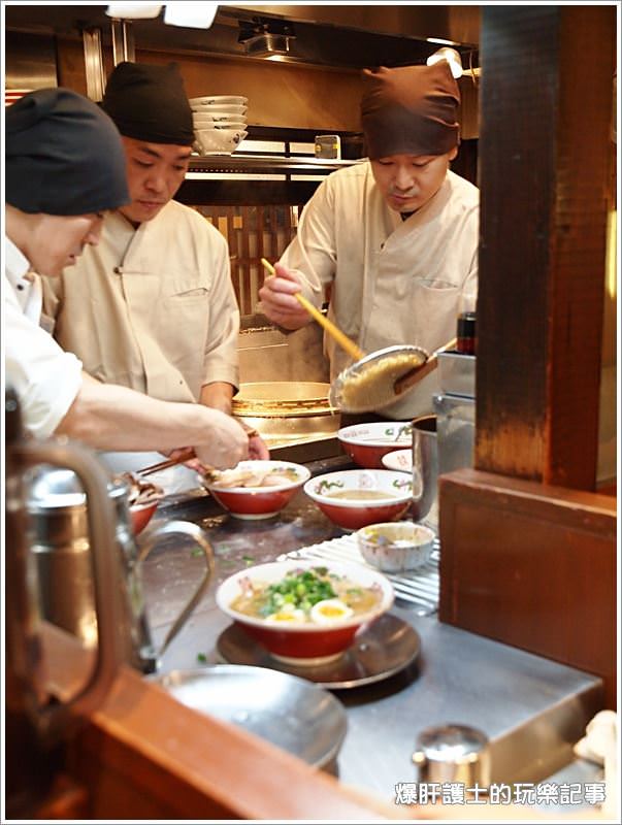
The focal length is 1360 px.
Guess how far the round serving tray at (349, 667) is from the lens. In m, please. 1.616 m from the camera.
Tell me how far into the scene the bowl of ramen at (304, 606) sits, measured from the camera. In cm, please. Somewhere near 165.9 cm.
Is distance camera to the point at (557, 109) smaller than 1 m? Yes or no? no
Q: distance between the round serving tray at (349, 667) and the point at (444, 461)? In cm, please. Looks like 45.1 cm.
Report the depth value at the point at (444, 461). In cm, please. Close to 197.3 cm.
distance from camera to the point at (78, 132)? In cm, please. Close to 204.7 cm.
